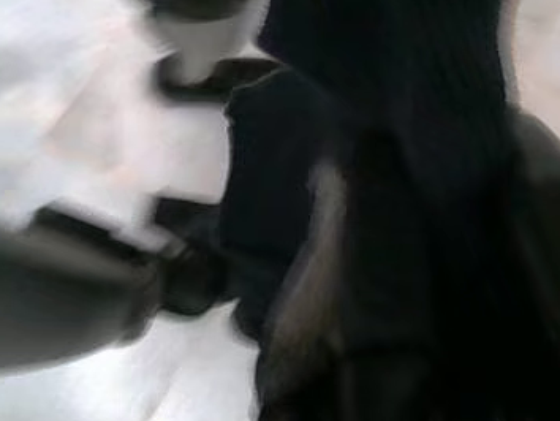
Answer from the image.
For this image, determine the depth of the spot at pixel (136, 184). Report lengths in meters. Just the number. 0.779
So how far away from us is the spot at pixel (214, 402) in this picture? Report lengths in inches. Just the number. 30.1
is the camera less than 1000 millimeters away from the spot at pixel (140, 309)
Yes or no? yes
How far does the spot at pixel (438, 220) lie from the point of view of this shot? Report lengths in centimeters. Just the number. 6.3
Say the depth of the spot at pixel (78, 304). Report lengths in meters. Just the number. 0.370
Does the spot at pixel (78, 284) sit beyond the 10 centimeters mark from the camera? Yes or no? yes
